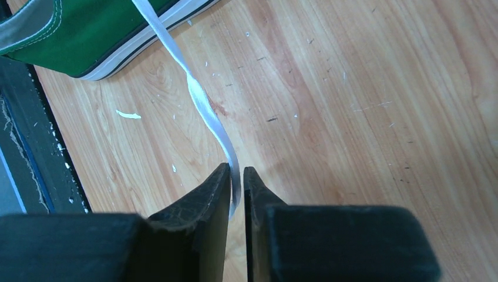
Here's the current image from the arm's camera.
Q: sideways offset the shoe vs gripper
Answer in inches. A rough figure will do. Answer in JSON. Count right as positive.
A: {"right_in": -5}
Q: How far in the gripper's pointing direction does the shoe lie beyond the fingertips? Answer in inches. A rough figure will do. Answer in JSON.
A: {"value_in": 4}
